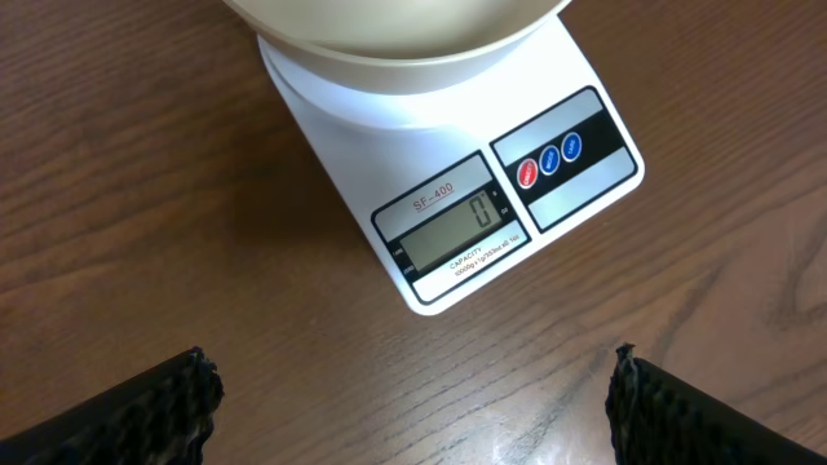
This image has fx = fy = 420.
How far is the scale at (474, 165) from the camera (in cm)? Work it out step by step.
True size ~ 14.9 cm
Opposite edges: (335, 185), (572, 41)
Size in the image = sqrt((572 - 335)**2 + (185 - 41)**2) = 277 px
Depth = focal length * true size / size in the image = 420 * 14.9 / 277 = 22.6 cm
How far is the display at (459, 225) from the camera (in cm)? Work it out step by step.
True size ~ 5.1 cm
Opposite edges: (408, 256), (493, 206)
Size in the image = sqrt((493 - 408)**2 + (256 - 206)**2) = 99 px
Depth = focal length * true size / size in the image = 420 * 5.1 / 99 = 21.6 cm
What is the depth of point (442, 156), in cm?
21.5
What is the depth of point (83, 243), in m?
0.223
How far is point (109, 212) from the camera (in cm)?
22.6
